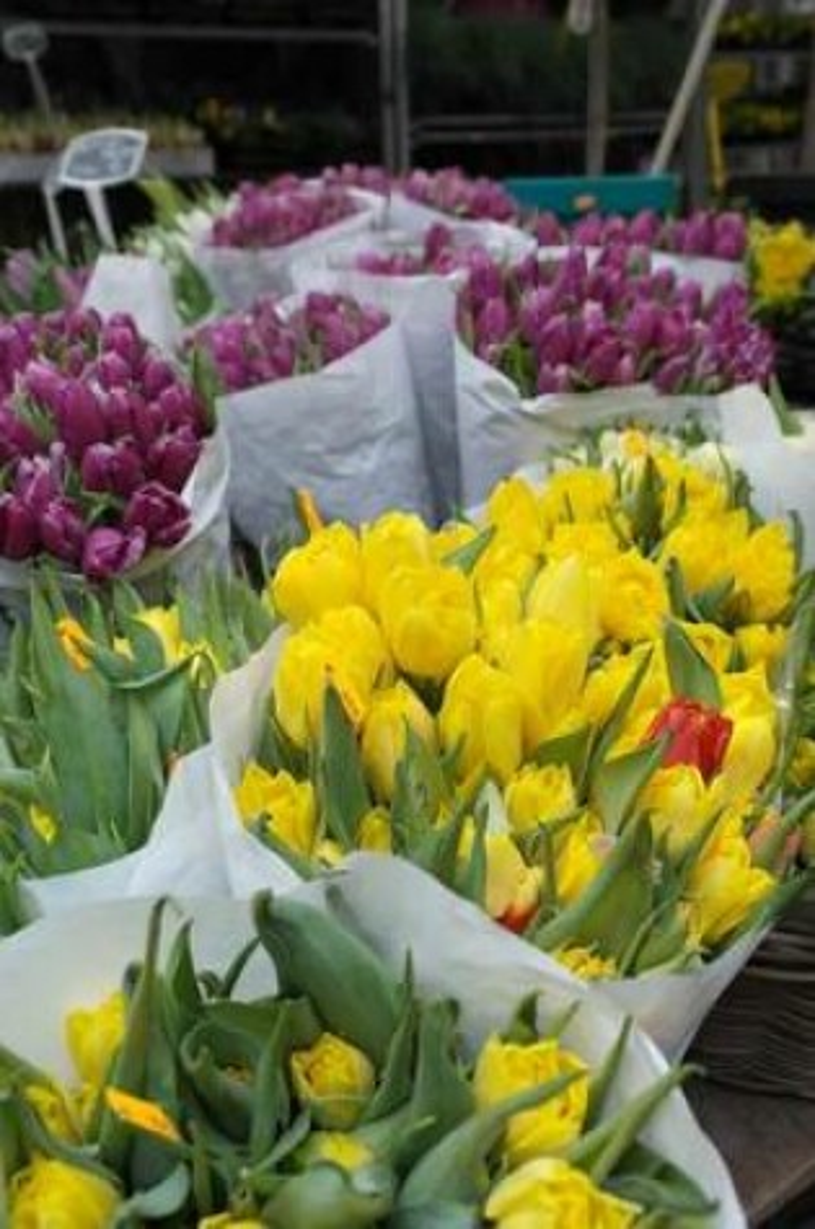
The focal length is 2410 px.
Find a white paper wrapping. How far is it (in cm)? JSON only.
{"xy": [267, 868], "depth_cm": 116.3}
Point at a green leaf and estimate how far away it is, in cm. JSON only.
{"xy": [340, 774], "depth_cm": 122.3}
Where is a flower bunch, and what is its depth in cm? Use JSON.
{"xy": [611, 327], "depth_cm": 196.9}
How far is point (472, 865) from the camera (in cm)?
117.4
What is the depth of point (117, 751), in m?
1.278
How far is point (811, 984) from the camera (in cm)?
133.2
